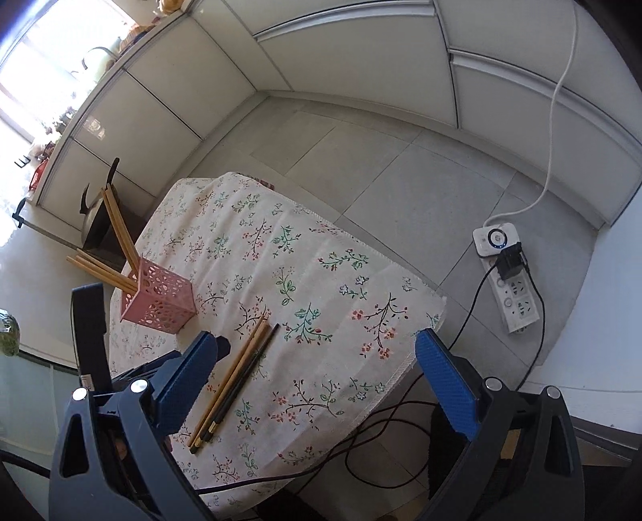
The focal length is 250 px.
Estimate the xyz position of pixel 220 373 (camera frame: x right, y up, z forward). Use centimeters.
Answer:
(-12.3, -13.9, 27.7)

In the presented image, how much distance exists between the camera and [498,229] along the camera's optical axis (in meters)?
0.378

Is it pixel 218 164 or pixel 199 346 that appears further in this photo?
pixel 218 164

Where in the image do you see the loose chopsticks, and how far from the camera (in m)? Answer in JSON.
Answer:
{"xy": [237, 372], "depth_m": 0.259}

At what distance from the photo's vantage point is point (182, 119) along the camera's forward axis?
956 millimetres

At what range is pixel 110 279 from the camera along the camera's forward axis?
0.284 metres

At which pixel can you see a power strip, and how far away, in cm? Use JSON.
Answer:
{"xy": [519, 306], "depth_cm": 32.9}

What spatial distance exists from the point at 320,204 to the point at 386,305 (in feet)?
1.610

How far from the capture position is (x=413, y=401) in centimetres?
38.8

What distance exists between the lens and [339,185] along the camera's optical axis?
0.661 meters

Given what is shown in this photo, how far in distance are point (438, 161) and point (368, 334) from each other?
0.539 meters

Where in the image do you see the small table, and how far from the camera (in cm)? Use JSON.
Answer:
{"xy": [361, 360], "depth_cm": 20.9}

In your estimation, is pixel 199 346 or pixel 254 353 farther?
pixel 254 353

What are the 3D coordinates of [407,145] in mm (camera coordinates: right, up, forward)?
(256, 339, 609)

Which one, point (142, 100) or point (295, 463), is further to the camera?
point (142, 100)

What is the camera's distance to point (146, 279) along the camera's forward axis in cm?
27.7

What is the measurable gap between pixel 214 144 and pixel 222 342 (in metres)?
1.293

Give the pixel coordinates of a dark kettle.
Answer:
(96, 224)

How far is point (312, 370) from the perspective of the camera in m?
0.228

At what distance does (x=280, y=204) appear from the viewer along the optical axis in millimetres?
342

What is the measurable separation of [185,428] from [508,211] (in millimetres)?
734
